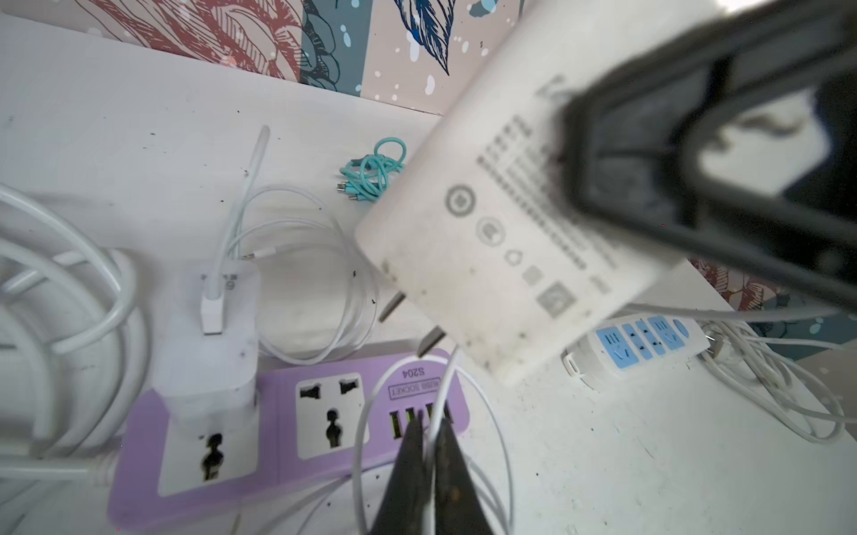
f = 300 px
How far do you have to raise or lower the gripper, in its own frame, to point straight at the purple power strip at pixel x=138, y=509? Answer: In the tool frame, the up-or-down offset from the tool line to the purple power strip at pixel x=138, y=509 is 3.9 centimetres down.
Which way should I jog the tool to line it up with the purple power strip at pixel x=138, y=509, left or right? Answer: With the gripper as reference, the purple power strip at pixel x=138, y=509 sits to the left.
Give me the depth of the purple power strip at pixel x=138, y=509. Answer: The camera sees the purple power strip at pixel x=138, y=509 at a depth of 11.1 centimetres.
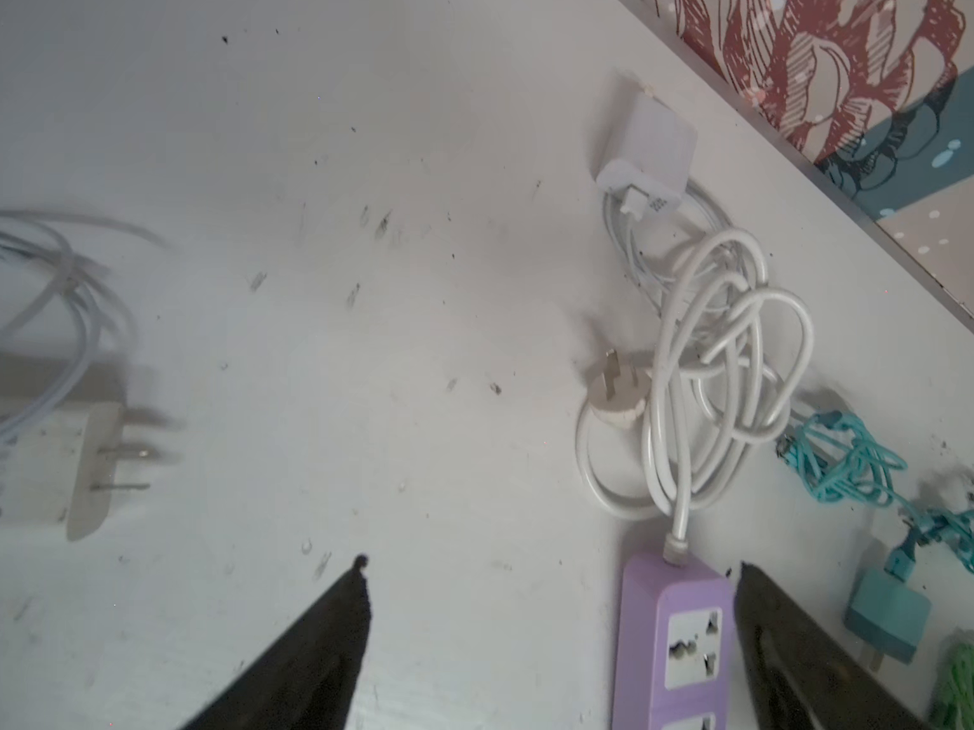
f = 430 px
How far do you have to raise or lower the gripper, in its own frame, to point straight at the purple power strip at pixel x=668, y=698? Answer: In the tool frame, the up-or-down offset from the tool line to the purple power strip at pixel x=668, y=698 is 15.4 centimetres down.
Which way should I jog the tool to line it up with the purple power strip at pixel x=668, y=698, left or right? Answer: With the gripper as reference, the purple power strip at pixel x=668, y=698 sits to the right.
Give me the depth of the white plug at pixel x=617, y=394. Answer: The camera sees the white plug at pixel x=617, y=394 at a depth of 23.7 centimetres.
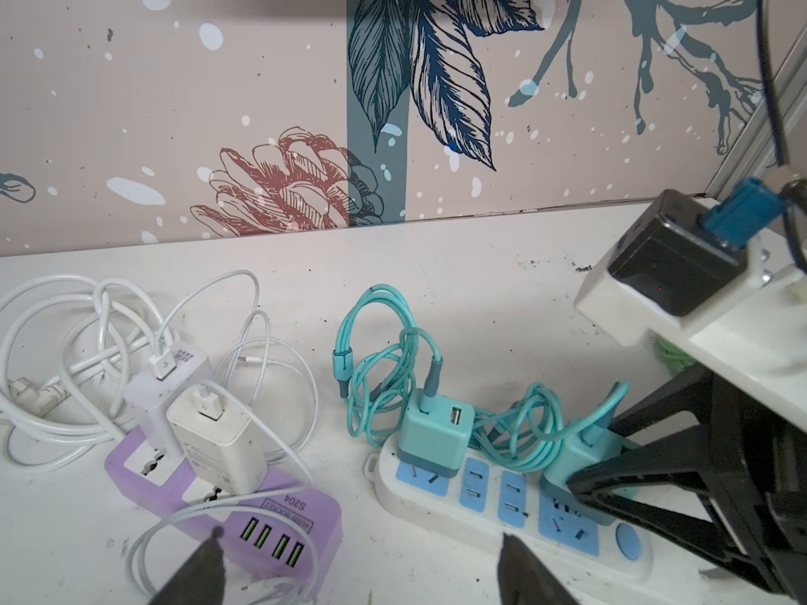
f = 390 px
How far do you have to raise or lower the gripper, in its own frame, to point straight at the white power strip at pixel x=624, y=566? Answer: In the tool frame, the up-or-down offset from the tool line to the white power strip at pixel x=624, y=566 is 12.1 centimetres down.
Which way should I jog the tool to line it up with the white power strip at pixel x=624, y=566, left or right? Answer: With the gripper as reference, the white power strip at pixel x=624, y=566 sits to the right.
Give me the depth of the white power strip at pixel x=624, y=566. Answer: The camera sees the white power strip at pixel x=624, y=566 at a depth of 21.9 centimetres.
